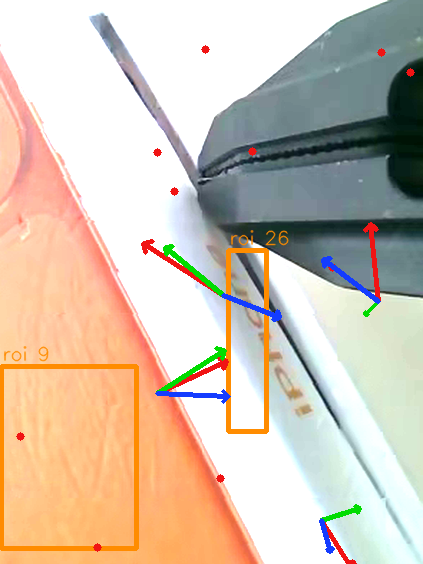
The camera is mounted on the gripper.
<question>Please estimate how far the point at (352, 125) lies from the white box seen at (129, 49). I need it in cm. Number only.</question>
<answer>6.9</answer>
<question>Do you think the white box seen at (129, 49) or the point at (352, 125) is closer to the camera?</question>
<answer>point at (352, 125)</answer>
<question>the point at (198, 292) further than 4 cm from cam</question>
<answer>yep</answer>
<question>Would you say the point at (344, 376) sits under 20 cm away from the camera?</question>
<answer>yep</answer>
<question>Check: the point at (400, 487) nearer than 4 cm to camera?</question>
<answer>nope</answer>
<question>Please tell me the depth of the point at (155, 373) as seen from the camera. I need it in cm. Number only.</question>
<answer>8.1</answer>
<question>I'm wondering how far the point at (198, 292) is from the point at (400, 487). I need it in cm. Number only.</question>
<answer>4.9</answer>
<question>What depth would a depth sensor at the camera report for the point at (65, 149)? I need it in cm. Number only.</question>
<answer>8.9</answer>
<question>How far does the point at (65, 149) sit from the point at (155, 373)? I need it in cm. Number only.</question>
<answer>3.8</answer>
